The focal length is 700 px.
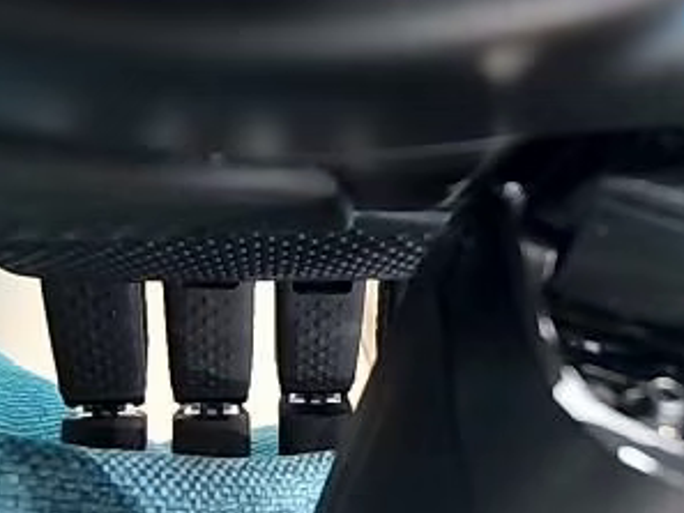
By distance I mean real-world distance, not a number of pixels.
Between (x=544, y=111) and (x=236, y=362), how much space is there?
88mm

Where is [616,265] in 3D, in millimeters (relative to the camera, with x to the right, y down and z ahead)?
(25, 1, 67)

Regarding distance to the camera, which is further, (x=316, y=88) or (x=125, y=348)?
(x=125, y=348)

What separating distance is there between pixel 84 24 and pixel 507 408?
0.154 feet

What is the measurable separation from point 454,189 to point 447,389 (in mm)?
22

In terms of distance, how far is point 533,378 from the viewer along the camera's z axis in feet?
0.201

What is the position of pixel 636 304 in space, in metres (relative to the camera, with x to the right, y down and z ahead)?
(0.027, 0.005, 0.068)

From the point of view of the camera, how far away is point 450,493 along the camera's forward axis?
0.066 m

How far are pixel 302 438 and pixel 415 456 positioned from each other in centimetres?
7.2

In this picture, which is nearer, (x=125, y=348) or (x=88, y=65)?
(x=88, y=65)

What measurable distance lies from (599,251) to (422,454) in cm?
2.5

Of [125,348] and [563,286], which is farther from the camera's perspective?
[125,348]

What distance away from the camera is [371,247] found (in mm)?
92

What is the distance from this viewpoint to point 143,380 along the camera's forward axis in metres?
0.129

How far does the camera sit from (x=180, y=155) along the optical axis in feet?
0.215

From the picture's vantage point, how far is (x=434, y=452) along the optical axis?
0.222ft

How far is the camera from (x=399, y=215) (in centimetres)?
8.4

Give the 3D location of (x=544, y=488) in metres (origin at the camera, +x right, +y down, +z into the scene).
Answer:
(0.017, 0.020, 0.060)

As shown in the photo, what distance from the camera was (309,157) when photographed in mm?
66

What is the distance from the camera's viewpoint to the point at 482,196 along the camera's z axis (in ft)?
0.240

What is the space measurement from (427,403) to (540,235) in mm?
19
